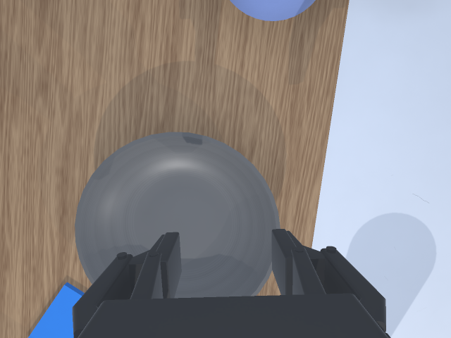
> How far does the tile sit from the gripper fingertips (cm)?
17.8
> How much approach distance remains between the fingertips and the bowl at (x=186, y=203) (cm)?
6.2
> What move in the gripper's own frame would carry the fingertips to the spot at (x=97, y=20) (cm)? Use signs: + is left and down and forward.
[10.0, -15.6, 7.3]
> If you want to line up with the spot at (x=8, y=143), is it a left or a right move?
left
> How much should the claw move across and up or down to aim at the bowl (cm)? Count left and down as positive.
[3.2, -1.1]
> Q: lateral offset of the spot at (x=397, y=317) from the end effector's fingertips. Report lengths in cm. Use signs: + is left.
-15.7
> How far up or down in the gripper frame must the TCP shift to be aligned with the spot at (x=397, y=317) (cm)? Use signs: + is down.
9.8
> Along the viewing direction, how far away is the spot at (x=397, y=317) (cm)?
22.7
